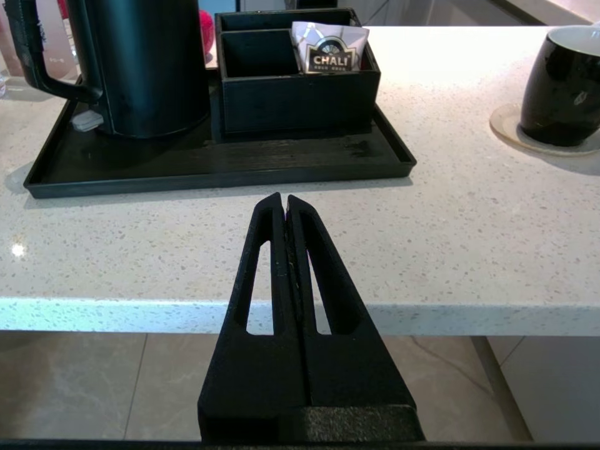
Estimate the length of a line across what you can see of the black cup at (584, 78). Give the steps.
Actual size ~ 11.5 cm
Edges: (584, 26), (584, 140)
Size in the image = 140 - 26 = 114 px
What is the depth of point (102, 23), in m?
0.364
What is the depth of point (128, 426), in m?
1.061
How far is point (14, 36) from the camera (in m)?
0.339
